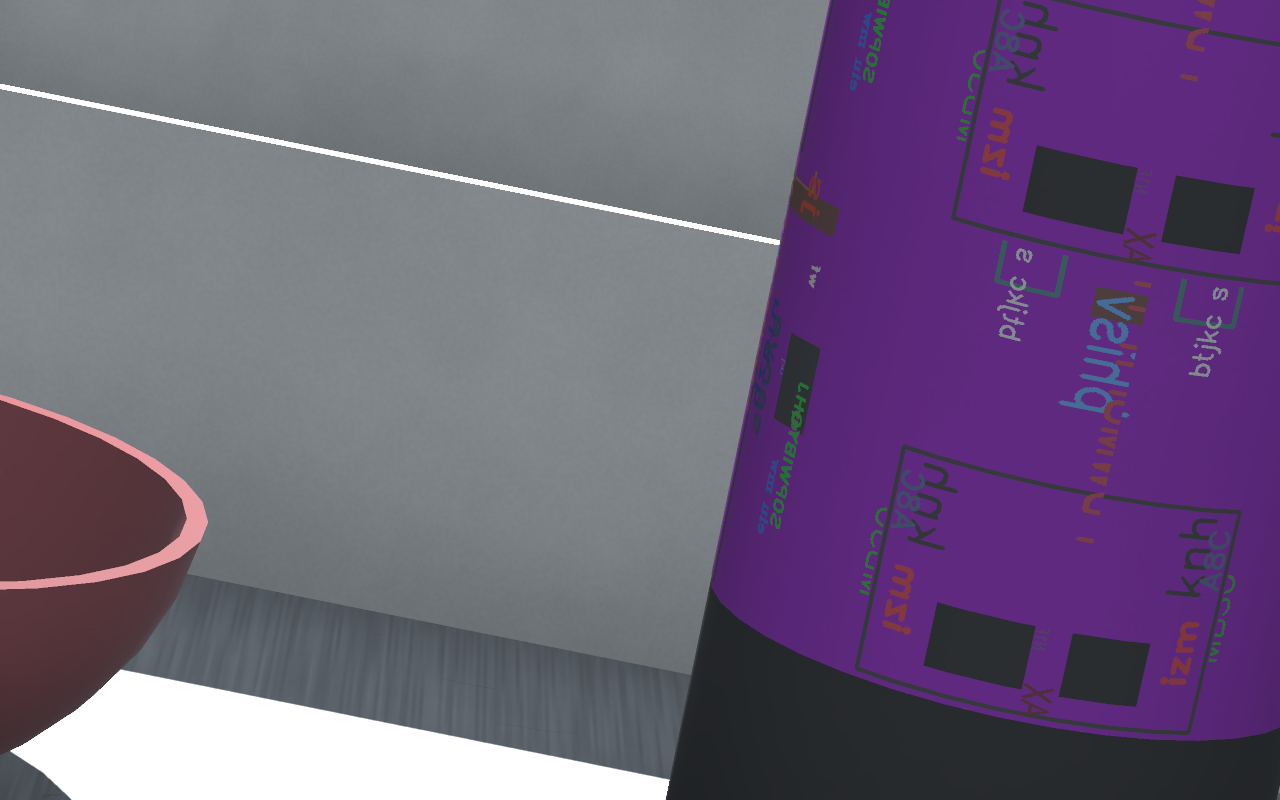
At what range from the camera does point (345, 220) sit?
734 millimetres

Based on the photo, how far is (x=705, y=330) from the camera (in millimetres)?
735

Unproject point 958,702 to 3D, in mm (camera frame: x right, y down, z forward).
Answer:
(44, 42, 610)

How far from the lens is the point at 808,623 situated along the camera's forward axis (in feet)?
2.033

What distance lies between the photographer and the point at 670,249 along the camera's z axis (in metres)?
0.733

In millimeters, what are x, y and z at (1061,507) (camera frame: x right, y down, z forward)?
(57, 15, 603)

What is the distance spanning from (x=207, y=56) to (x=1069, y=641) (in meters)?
0.562

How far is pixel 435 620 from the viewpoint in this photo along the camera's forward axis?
74.7cm

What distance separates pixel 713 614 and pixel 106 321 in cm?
14.5

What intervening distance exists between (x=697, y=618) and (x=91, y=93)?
0.430m

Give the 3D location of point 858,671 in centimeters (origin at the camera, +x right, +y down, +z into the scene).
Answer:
(3.0, 3.8, 61.5)

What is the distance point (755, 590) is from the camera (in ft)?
2.065

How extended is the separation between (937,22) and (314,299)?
169mm

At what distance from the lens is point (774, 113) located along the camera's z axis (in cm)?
112.6

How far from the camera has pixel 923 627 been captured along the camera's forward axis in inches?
24.00

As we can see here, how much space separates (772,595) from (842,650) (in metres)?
0.015

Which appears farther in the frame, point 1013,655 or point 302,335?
point 302,335

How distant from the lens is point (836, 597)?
0.616 metres

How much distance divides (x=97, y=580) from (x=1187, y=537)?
0.148 m
